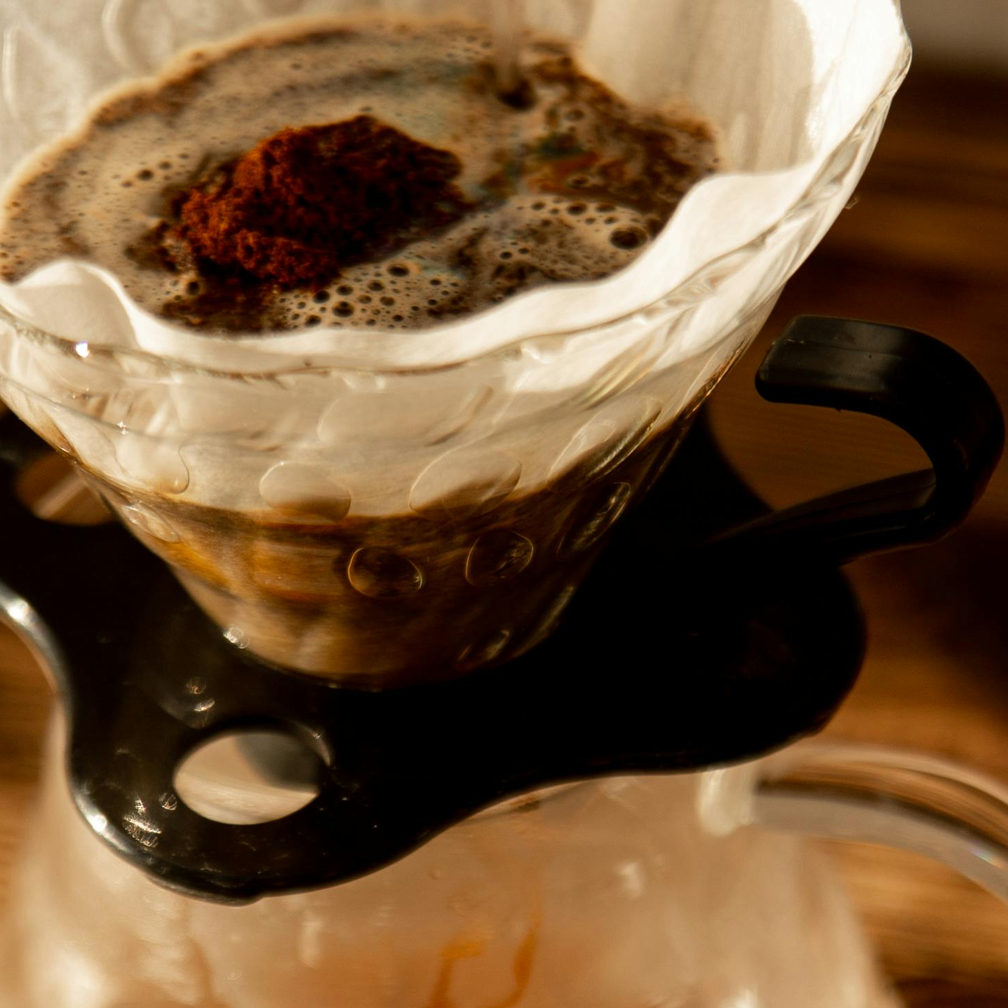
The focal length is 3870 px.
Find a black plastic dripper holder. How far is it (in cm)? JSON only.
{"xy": [462, 744], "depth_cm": 43.6}
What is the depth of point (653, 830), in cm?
47.0
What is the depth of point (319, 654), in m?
0.438
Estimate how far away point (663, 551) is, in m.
0.457
